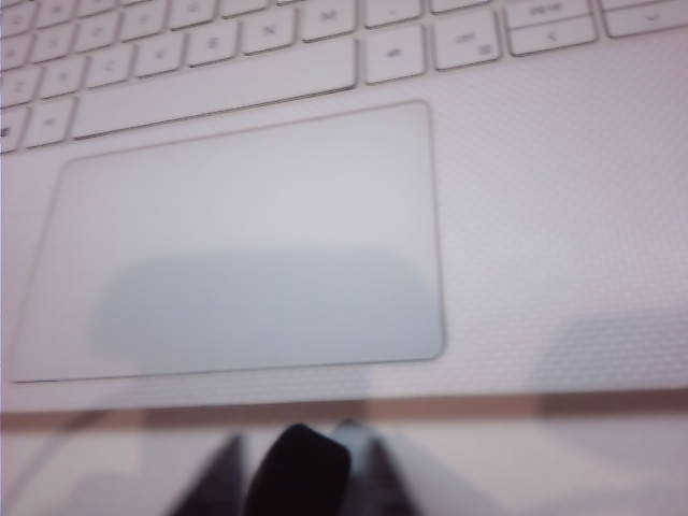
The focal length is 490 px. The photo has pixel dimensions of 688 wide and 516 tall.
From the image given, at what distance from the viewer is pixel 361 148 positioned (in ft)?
0.411

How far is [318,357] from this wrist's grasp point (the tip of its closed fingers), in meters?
0.019

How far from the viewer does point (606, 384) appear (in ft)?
0.301

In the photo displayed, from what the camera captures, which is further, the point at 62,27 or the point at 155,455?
the point at 62,27

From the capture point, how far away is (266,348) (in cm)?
11.2

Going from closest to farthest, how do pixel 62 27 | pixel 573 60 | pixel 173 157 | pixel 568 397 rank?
1. pixel 568 397
2. pixel 573 60
3. pixel 173 157
4. pixel 62 27

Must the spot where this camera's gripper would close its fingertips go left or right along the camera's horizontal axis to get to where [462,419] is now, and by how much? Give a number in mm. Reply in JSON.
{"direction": "right", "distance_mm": 32}

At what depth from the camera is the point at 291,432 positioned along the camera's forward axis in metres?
0.094

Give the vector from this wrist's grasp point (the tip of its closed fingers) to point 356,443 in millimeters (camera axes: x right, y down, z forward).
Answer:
(10, 3, 9)

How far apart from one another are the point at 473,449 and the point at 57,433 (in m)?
0.102

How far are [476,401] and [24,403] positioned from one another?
0.364 ft

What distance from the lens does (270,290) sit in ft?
0.385

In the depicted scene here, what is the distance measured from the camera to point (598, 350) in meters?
0.094

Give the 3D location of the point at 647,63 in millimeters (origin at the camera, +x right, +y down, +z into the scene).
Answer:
(69, -45, 113)

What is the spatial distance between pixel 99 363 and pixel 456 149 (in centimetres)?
10.3

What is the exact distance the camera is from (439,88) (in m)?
0.126

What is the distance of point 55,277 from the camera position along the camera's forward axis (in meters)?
0.136

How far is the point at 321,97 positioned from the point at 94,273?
7.8 cm

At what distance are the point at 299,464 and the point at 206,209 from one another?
0.237 ft

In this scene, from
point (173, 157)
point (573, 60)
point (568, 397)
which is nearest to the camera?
point (568, 397)

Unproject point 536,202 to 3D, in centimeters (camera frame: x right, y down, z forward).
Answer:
(4.1, -1.2, 10.8)

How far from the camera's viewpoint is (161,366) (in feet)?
0.385

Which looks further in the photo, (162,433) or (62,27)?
(62,27)

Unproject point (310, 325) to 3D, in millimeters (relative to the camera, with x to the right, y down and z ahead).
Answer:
(-9, 16, 112)

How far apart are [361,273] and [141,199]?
70mm

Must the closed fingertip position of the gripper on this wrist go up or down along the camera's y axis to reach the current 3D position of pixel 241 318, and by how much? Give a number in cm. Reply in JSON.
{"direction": "up", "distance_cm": 2.2}
